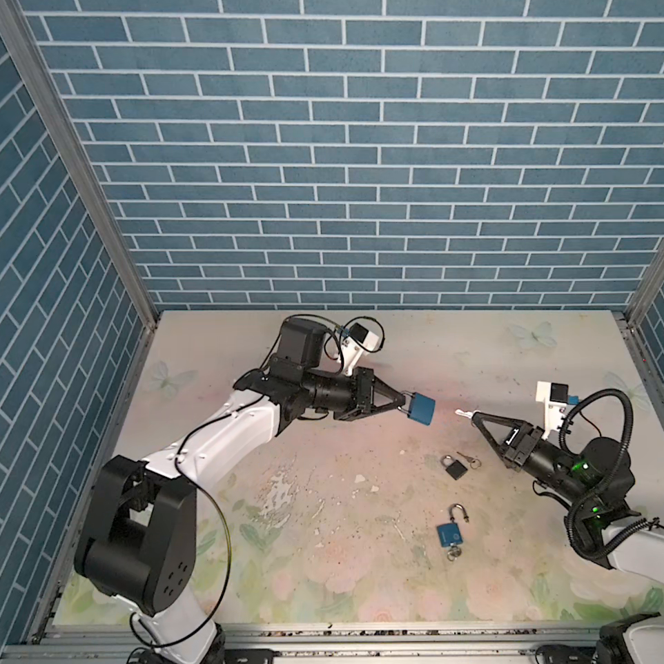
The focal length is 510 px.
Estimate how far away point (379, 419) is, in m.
1.056
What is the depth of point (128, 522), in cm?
50.5
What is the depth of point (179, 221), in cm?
106.3
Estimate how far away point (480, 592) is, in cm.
83.8
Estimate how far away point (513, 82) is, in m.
0.853
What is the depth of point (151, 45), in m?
0.813
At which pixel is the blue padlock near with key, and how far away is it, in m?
(449, 534), 0.883 m
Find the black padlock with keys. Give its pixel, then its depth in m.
(456, 468), 0.976 m
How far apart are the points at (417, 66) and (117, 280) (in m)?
0.777
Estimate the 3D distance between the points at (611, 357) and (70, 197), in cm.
117.9
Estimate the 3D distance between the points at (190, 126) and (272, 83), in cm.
17.5
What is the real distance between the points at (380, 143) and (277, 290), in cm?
44.0
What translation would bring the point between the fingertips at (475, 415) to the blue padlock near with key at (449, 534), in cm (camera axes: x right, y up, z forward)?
-2.7, -21.7, 8.5
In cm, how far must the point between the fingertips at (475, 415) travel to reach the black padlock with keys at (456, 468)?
21.5
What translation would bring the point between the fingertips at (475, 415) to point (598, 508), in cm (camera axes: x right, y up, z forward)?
14.2, -11.2, -11.7
